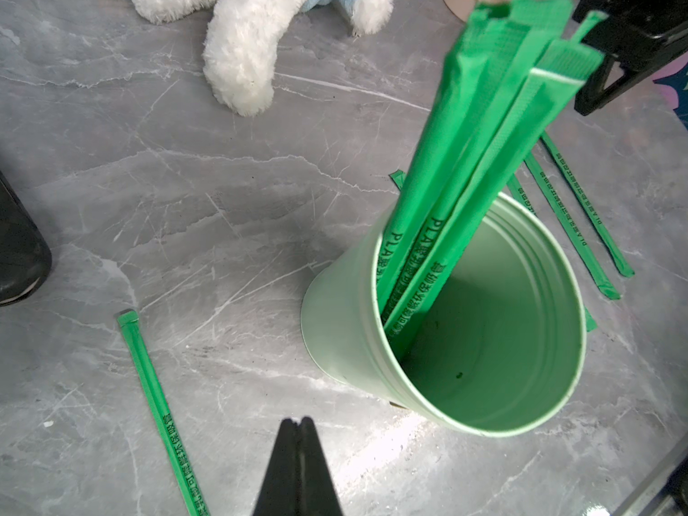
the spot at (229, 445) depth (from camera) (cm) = 23
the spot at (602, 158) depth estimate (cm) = 43
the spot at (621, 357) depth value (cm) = 36
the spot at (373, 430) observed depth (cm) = 26
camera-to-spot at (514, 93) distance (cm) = 10
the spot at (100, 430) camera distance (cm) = 20
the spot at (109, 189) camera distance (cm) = 24
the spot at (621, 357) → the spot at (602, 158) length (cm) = 23
